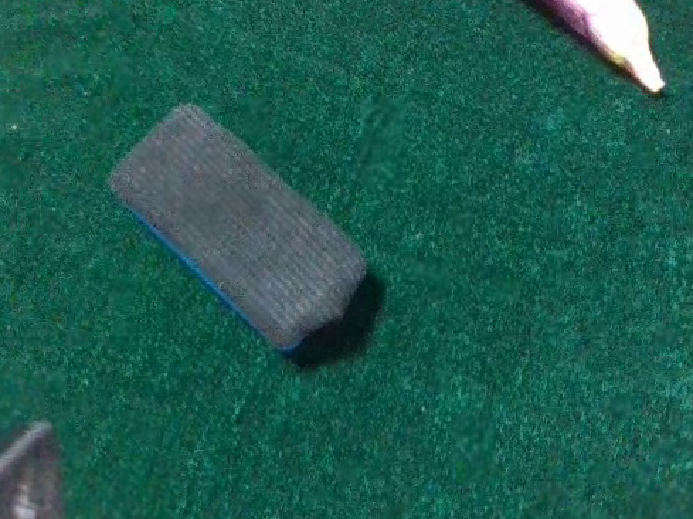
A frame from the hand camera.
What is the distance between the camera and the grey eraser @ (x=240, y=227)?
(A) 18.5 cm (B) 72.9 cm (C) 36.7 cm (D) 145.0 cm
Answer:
C
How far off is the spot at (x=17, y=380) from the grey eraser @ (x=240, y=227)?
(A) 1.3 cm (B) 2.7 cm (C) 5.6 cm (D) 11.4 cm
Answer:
D
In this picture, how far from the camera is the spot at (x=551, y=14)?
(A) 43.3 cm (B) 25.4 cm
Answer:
A
